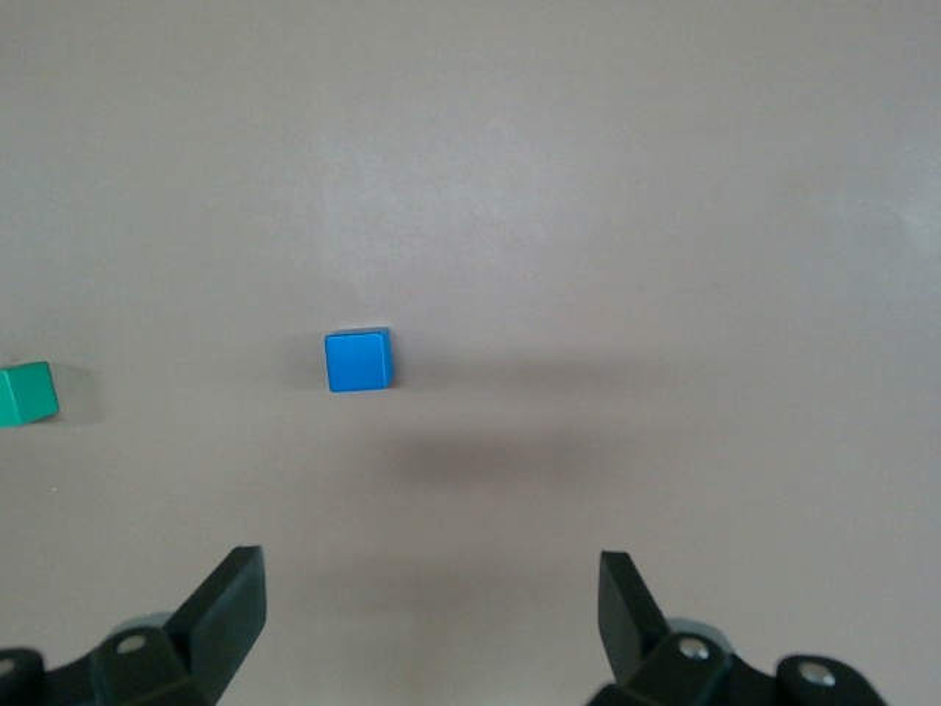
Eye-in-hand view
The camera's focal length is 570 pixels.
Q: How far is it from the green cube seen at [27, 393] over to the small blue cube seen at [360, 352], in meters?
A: About 0.302 meters
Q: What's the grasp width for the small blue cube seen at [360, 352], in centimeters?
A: About 5.6 centimeters
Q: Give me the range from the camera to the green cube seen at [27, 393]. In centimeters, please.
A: About 50.0 centimeters
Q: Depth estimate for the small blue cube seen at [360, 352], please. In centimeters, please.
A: About 48.7 centimeters
